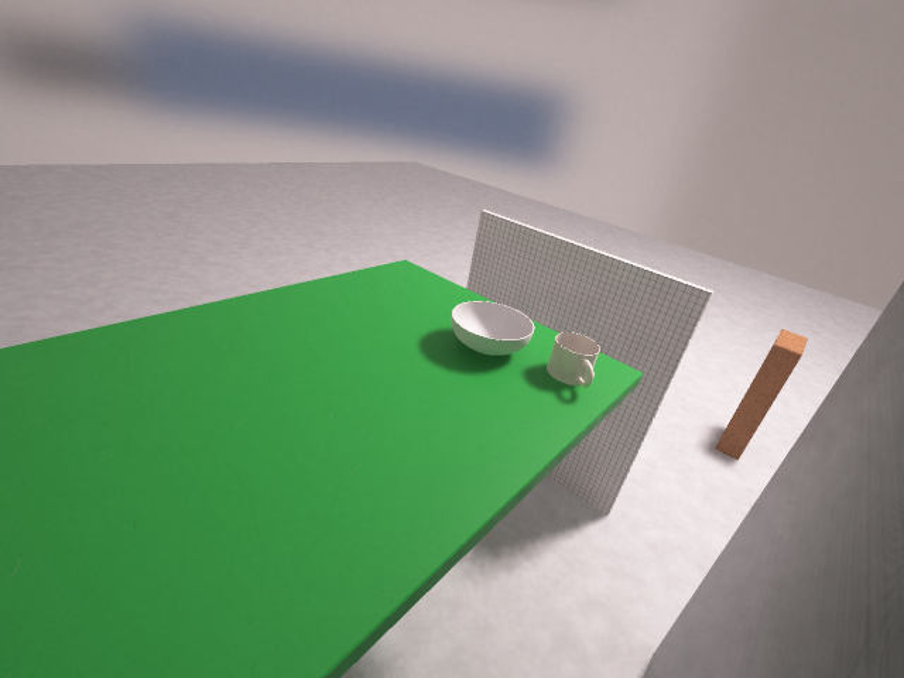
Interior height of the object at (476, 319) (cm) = 5.6
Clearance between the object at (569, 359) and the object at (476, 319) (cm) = 4.1
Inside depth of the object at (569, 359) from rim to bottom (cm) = 6.1
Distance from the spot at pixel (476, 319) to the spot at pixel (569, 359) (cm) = 21.8
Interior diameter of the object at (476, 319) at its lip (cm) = 15.2
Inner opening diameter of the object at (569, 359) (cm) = 7.8
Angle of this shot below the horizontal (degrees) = 29
